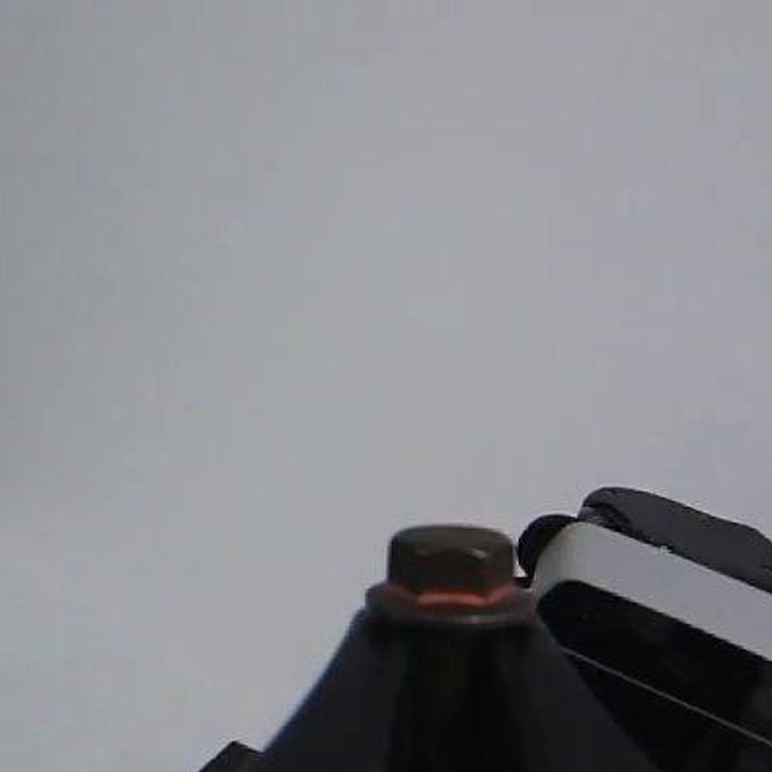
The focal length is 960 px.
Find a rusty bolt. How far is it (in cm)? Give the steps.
Pixel: (437, 564)
Edges: (388, 563), (513, 563)
Size in pixels = 513 - 388 = 125 px
True size ≈ 1.4 cm
Depth = focal length × true size / size in pixels = 960 × 1.4 / 125 = 10.8 cm
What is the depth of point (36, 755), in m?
0.603
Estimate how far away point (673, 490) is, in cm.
68.2
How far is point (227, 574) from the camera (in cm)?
76.0
